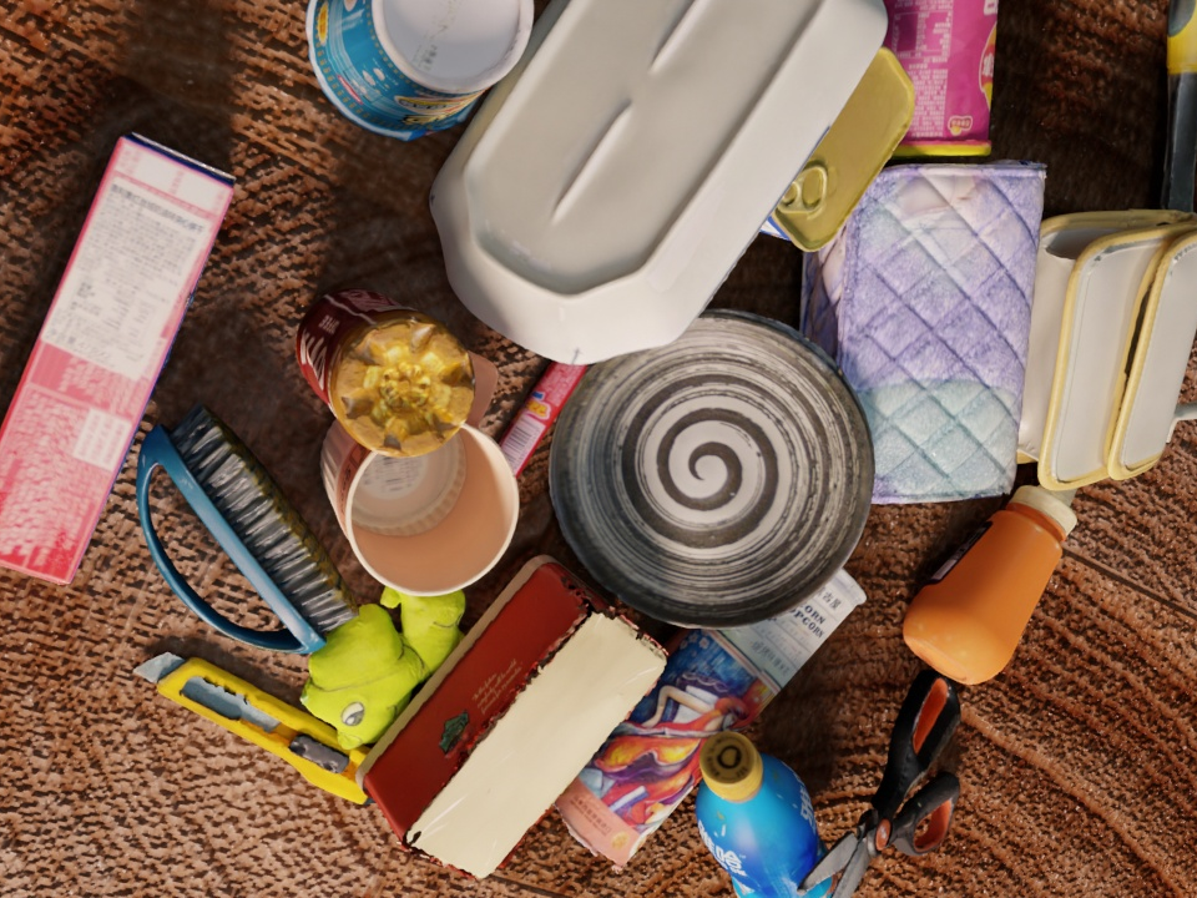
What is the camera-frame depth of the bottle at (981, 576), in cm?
73.1
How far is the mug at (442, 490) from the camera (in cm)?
57.4
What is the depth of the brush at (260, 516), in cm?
58.1
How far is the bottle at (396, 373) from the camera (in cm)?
52.0
